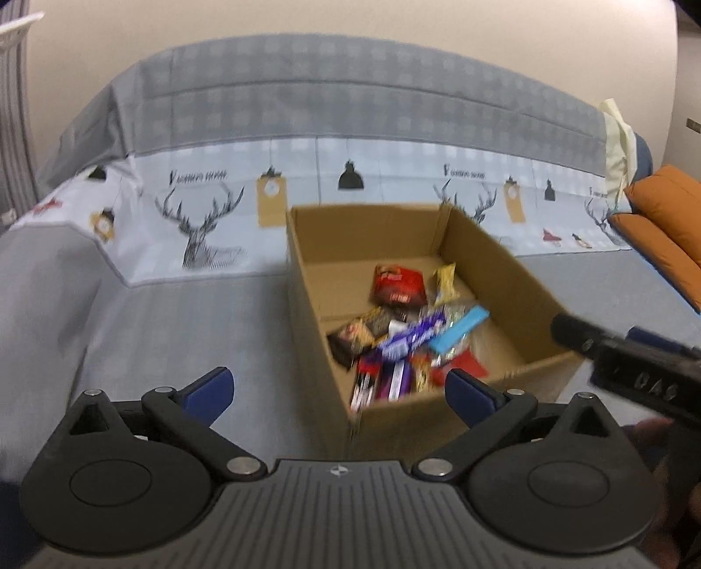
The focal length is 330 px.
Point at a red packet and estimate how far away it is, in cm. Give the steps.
Pixel: (399, 287)
Edge pixels: (372, 285), (424, 287)
Apparent size = sqrt((424 - 372)**2 + (287 - 285)**2) = 52 px
Actual size ~ 8.0 cm
Depth = focal length * actual size / apparent size = 330 * 8.0 / 52 = 50.8 cm
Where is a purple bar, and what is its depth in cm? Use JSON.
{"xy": [412, 337], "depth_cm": 36.3}
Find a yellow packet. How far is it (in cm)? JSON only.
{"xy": [446, 280], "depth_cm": 46.3}
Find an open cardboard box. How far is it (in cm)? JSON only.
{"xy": [482, 254], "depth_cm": 46.5}
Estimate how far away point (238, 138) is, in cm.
60.5
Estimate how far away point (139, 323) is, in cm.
42.3
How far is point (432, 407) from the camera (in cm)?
22.4
